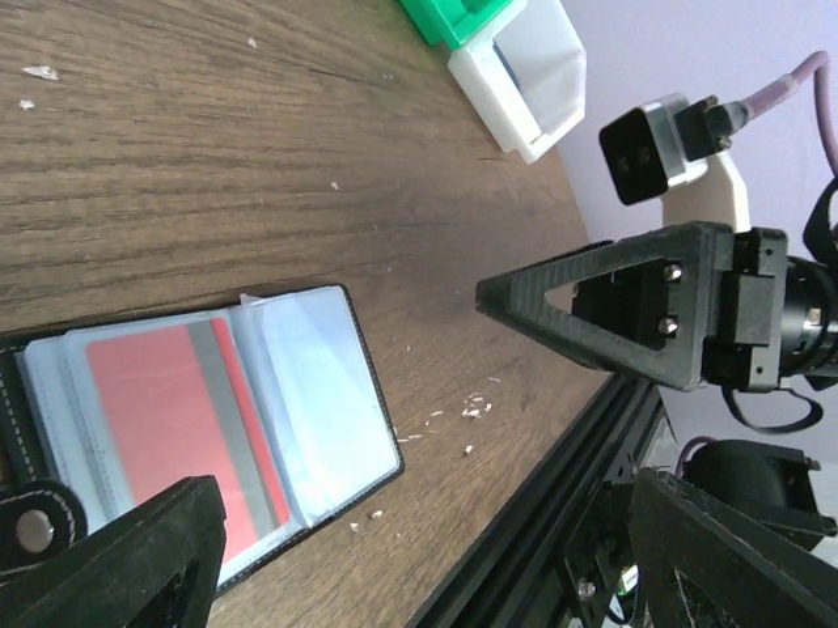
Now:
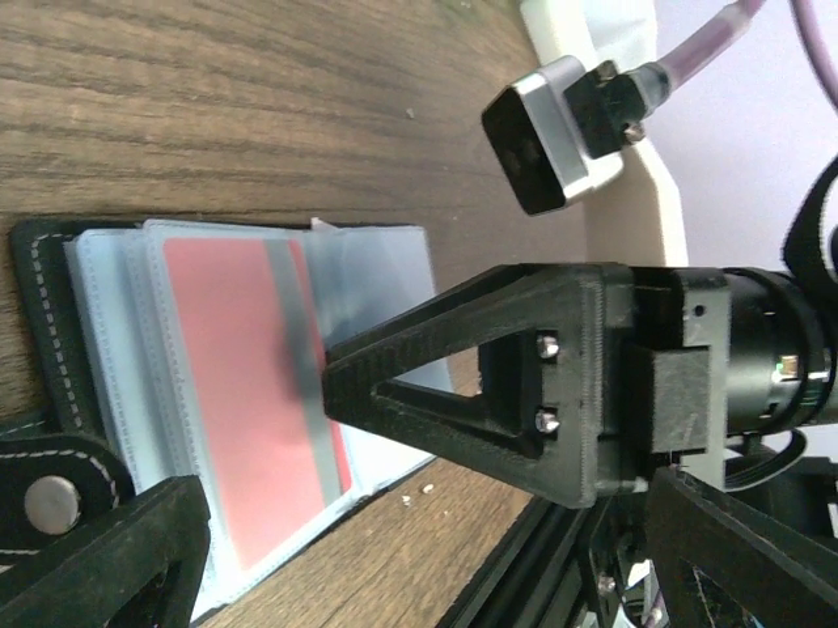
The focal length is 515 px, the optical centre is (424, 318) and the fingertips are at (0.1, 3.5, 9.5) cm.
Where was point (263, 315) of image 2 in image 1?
[191, 387]
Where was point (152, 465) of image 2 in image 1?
[94, 517]
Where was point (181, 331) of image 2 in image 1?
[104, 414]
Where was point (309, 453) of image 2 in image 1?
[240, 495]
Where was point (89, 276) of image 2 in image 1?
[35, 376]
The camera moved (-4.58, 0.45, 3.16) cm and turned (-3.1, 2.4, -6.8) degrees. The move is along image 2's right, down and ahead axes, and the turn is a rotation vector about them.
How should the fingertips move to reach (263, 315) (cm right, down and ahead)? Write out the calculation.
In image 1: (191, 387)
Lens distortion: small
Without the rotation = (191, 387) rotated by (3.1, -2.4, 6.8) degrees = (161, 330)
Parallax in x = 161 - 263 = -102 px
Pixels from centre = 161 - 424 = -263 px
Depth = (focal length * move right - pixels from centre * move ahead) / parallax = (515 * (-4.58) - (-263) * 3.16) / (-102) = (-2358.7 - (-831.08)) / (-102) = -1527.62 / (-102) = 15.0 cm
Right of the camera = (x - centre x) * depth / focal length = (263 - 424) * 15.0 / 515 = -4.7 cm
Down from the camera = (y - centre y) * depth / focal length = (315 - 318) * 15.0 / 515 = -0.1 cm
From the fingertips = (right, down, depth) - fingertips = (-4.7, -0.1, 15.0) - (0.1, 3.5, 9.5) = (-4.8, -3.6, 5.5) cm
If I closed now, would that point be between the fingertips? no
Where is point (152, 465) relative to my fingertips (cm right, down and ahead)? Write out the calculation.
In image 1: (94, 517)
Lens distortion: small
Without the rotation = (94, 517) rotated by (3.1, -2.4, 6.8) degrees = (49, 449)
Parallax in x = 49 - 152 = -103 px
Pixels from centre = 49 - 424 = -375 px
Depth = (focal length * move right - pixels from centre * move ahead) / parallax = (515 * (-4.58) - (-375) * 3.16) / (-103) = (-2358.7 - (-1185)) / (-103) = -1173.7 / (-103) = 11.4 cm
Right of the camera = (x - centre x) * depth / focal length = (152 - 424) * 11.4 / 515 = -6.0 cm
Down from the camera = (y - centre y) * depth / focal length = (465 - 318) * 11.4 / 515 = 3.3 cm
From the fingertips = (right, down, depth) - fingertips = (-6.0, 3.3, 11.4) - (0.1, 3.5, 9.5) = (-6.1, -0.2, 1.9) cm
If I closed now, would that point be between the fingertips? no
